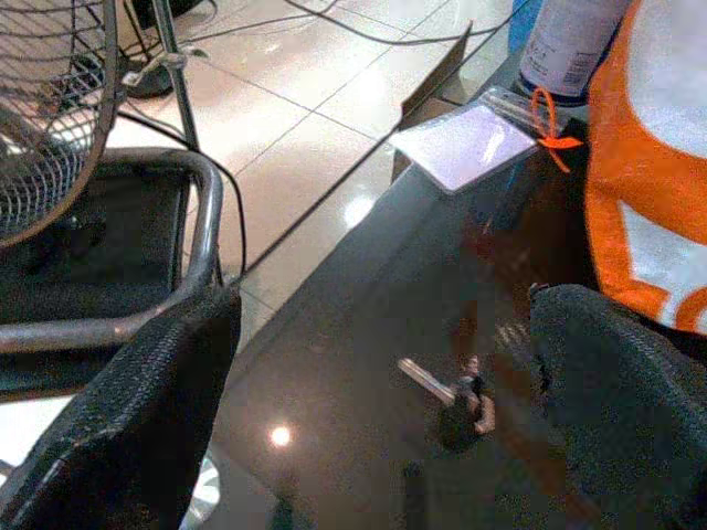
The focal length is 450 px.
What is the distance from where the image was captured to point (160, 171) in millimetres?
519

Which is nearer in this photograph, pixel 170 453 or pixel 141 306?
pixel 170 453

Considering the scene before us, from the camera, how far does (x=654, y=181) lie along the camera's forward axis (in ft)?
0.611

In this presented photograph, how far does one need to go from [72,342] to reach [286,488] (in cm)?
25.7

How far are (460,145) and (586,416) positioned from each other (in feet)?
0.774

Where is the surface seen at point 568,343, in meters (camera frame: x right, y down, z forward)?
(0.042, 0.016, 0.087)

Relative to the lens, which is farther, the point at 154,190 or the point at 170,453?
the point at 154,190

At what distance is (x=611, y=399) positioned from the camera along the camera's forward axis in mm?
74

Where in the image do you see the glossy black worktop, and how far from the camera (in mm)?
(365, 320), 219 mm

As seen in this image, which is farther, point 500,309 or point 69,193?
point 69,193

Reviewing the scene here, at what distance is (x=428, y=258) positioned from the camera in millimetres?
241

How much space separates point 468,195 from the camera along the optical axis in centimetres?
27.0

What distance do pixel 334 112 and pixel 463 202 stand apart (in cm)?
93.6

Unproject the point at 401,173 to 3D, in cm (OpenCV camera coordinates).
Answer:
(3.0, -5.5, 27.9)

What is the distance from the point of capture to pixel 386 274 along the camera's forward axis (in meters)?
0.235

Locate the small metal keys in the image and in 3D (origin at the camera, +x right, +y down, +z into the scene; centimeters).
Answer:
(447, 400), at (4.1, 6.0, 19.5)

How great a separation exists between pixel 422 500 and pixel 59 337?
0.308 metres

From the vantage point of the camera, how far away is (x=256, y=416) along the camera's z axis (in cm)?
19.1

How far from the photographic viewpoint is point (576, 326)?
0.085 meters
